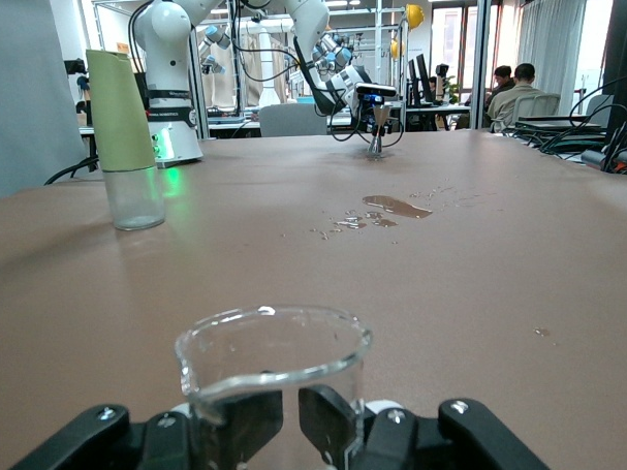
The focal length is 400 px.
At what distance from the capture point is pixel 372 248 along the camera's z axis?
1.520ft

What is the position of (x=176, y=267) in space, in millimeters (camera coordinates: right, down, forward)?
(-150, 35, 437)

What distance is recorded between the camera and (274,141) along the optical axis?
1.565 m

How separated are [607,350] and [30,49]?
2.030 m

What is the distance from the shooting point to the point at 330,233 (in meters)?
0.517

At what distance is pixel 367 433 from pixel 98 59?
54.8 cm

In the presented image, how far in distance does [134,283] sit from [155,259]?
0.060 m

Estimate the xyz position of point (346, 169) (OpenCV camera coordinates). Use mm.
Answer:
(76, -150, 919)

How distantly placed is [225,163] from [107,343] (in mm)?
825

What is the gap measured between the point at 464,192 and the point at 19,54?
1731 millimetres

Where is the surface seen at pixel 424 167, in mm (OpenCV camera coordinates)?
(252, -153, 906)

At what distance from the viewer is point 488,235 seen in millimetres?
486

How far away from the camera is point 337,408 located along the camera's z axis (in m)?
0.109

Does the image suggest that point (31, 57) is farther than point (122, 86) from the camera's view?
Yes

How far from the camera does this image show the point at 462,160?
970 mm

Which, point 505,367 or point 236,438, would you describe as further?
point 505,367

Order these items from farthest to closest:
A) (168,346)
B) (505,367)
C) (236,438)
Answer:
(168,346) > (505,367) > (236,438)

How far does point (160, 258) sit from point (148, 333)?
159mm

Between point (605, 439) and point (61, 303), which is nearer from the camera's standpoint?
point (605, 439)

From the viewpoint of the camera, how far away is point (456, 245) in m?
0.458

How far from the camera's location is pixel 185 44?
1.029 metres

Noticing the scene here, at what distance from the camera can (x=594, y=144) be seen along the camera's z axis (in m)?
1.085

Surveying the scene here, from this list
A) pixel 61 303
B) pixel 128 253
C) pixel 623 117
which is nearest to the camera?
pixel 61 303
